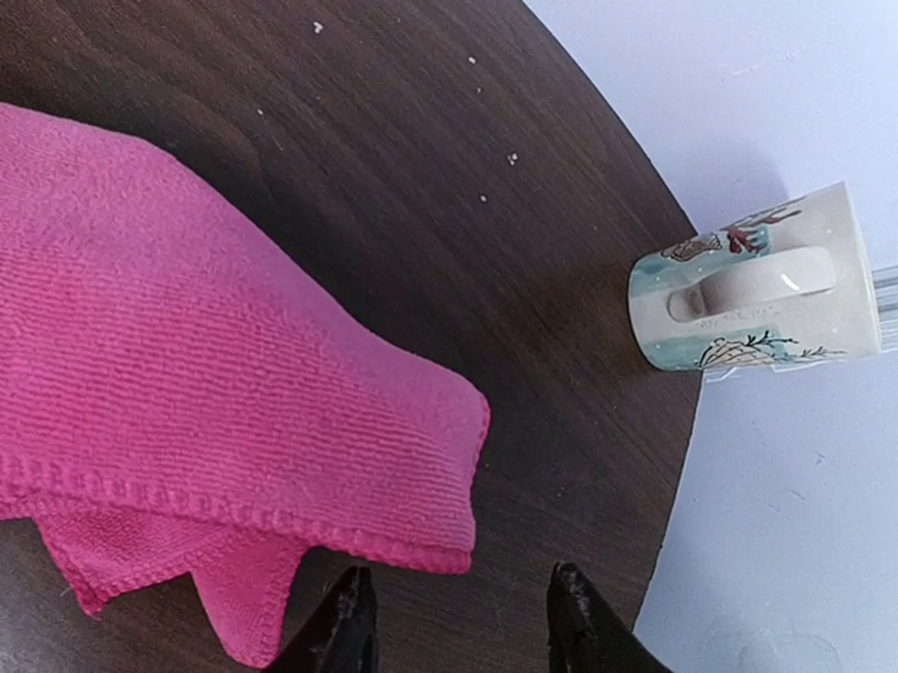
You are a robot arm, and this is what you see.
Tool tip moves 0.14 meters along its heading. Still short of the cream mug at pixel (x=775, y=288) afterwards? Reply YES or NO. NO
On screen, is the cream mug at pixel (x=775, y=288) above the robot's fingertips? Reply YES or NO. YES.
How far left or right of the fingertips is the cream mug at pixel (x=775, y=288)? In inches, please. Just about 4.7 inches to the right.
